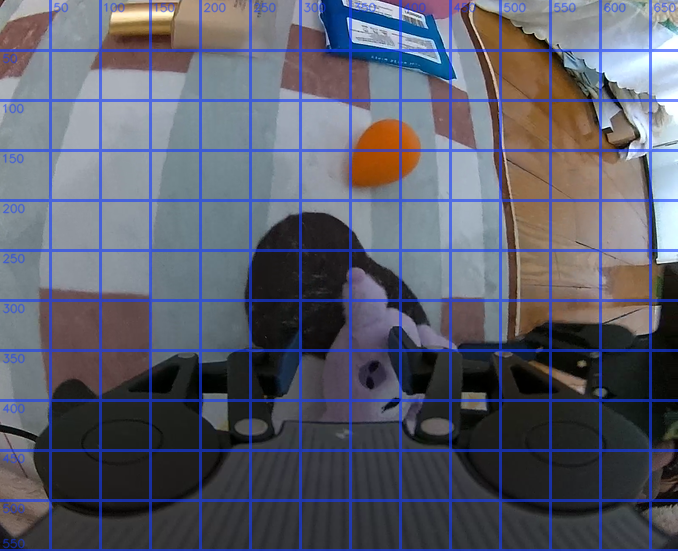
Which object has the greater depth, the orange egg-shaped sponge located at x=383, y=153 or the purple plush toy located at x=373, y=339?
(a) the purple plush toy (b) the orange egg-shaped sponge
b

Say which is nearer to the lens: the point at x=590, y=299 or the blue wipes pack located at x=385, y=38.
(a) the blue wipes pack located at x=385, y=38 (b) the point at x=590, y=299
a

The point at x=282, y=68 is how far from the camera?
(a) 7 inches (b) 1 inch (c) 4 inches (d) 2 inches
a

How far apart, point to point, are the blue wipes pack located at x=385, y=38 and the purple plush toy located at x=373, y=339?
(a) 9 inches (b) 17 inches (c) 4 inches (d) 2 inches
a

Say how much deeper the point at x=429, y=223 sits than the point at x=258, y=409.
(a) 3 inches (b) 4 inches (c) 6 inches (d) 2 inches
c

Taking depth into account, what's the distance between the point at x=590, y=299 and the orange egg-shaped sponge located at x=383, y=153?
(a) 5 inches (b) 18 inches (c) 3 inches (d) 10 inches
b

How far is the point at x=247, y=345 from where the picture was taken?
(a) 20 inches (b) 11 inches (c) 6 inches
c

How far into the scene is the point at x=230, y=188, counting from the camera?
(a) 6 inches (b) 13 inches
a

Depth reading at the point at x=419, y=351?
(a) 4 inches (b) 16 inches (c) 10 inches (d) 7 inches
a

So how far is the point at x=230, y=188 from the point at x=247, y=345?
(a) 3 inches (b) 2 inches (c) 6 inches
a

